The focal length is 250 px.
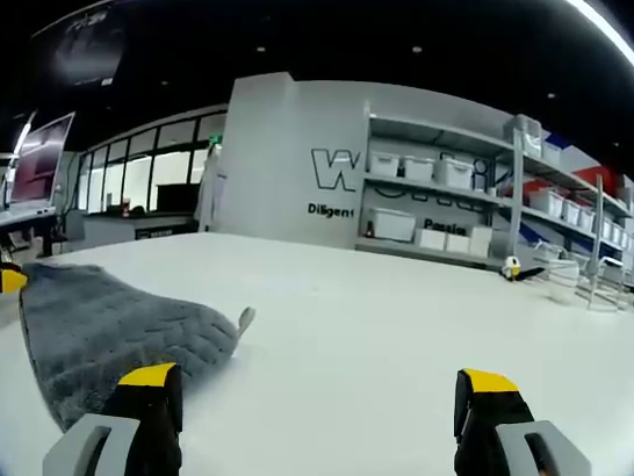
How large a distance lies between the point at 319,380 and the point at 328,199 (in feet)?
8.399

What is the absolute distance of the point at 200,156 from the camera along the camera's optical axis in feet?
11.599

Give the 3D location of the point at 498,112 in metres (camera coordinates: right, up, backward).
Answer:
(2.272, 1.662, -2.156)

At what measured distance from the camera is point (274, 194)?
271.2 centimetres

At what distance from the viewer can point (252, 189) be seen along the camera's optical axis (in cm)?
271.2

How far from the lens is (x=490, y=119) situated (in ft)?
7.197

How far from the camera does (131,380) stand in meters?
0.068

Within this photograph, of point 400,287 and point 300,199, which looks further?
point 300,199

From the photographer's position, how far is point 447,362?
22.0 cm

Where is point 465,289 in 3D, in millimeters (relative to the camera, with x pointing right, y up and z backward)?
(374, -122, -528)

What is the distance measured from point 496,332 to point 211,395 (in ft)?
1.290

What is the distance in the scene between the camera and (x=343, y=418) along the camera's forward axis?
0.470 ft

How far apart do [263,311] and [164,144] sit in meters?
4.711

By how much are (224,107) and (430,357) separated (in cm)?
416.6

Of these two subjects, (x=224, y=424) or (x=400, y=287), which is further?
(x=400, y=287)

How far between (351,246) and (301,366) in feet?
8.164

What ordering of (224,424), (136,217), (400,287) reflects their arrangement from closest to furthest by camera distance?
(224,424), (400,287), (136,217)

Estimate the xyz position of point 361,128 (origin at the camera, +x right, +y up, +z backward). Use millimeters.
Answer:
(502, 1250, -2554)

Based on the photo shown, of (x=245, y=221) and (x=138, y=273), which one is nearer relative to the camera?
(x=138, y=273)

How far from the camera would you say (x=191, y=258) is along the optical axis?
22.41 inches

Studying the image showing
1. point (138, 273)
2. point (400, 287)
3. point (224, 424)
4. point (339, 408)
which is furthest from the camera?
point (400, 287)

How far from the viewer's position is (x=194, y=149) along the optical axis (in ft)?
11.639

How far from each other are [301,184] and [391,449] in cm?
272.2
